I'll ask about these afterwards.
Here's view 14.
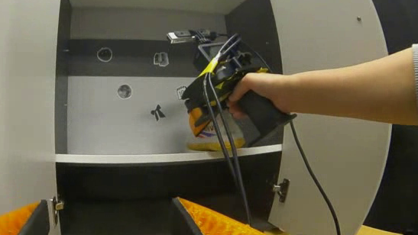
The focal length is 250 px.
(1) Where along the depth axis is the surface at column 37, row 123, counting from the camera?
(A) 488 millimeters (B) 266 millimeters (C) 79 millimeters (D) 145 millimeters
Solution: B
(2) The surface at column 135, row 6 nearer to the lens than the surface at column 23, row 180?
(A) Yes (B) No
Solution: B
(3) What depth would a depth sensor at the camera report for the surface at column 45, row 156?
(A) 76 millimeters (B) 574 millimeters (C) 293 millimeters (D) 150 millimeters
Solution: C
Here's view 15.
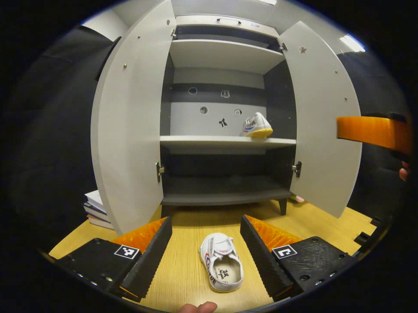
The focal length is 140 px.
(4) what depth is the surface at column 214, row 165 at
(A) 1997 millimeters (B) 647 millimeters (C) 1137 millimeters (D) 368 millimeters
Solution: B
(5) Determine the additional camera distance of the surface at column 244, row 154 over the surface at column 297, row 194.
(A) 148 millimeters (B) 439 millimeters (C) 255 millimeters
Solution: C
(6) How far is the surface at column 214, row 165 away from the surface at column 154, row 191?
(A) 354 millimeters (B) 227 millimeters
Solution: A
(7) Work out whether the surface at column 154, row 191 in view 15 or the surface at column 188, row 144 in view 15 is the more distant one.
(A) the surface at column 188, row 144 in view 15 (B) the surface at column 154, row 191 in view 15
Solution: A
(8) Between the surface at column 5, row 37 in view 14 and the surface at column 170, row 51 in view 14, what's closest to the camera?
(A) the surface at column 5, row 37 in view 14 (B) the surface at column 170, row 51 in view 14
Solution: A
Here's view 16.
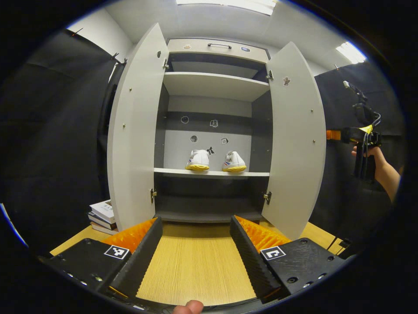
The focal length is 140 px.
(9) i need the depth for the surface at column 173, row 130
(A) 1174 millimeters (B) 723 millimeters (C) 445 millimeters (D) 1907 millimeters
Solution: B
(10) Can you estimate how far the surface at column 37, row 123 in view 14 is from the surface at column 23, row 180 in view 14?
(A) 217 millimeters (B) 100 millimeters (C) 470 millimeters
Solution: B
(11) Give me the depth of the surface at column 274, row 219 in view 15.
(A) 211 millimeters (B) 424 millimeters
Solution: B
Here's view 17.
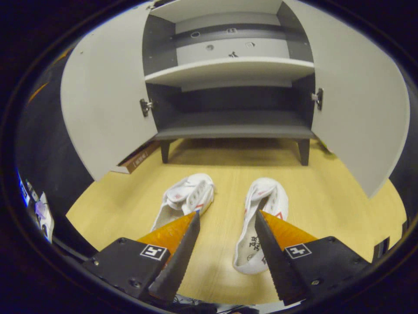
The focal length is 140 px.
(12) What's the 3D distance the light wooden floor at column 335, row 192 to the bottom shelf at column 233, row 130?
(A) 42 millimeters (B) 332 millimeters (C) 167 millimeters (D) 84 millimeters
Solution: B
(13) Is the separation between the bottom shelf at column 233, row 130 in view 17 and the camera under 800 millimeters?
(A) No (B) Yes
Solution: B
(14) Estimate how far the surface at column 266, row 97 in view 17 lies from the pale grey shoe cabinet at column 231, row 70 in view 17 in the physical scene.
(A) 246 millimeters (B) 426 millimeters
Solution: A
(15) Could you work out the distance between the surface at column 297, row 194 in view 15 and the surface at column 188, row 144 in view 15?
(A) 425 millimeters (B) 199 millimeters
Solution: A
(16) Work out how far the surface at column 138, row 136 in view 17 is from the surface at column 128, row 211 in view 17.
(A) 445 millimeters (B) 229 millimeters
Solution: B
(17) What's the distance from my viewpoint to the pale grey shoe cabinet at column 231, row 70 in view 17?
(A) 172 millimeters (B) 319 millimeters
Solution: B
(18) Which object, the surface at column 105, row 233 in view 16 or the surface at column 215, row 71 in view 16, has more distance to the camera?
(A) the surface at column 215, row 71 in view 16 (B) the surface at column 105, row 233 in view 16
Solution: A
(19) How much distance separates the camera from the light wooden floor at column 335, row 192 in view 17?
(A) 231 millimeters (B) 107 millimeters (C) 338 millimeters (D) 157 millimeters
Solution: A
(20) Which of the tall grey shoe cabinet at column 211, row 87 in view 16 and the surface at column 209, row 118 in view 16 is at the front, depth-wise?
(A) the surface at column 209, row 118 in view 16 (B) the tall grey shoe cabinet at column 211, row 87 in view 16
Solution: B
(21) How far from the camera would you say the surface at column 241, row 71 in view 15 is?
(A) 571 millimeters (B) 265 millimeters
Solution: A
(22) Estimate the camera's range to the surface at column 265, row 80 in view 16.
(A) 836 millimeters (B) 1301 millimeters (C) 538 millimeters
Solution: C
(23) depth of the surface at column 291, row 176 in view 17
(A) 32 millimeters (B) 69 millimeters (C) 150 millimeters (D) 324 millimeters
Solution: D
